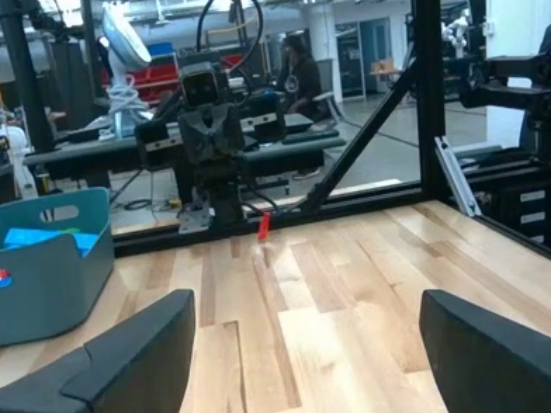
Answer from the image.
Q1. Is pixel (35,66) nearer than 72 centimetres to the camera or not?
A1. No.

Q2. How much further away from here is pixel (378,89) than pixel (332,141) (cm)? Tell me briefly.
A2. Around 357.7 centimetres, I think.

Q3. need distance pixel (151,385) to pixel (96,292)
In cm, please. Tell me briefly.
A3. Roughly 56.7 centimetres in a straight line.

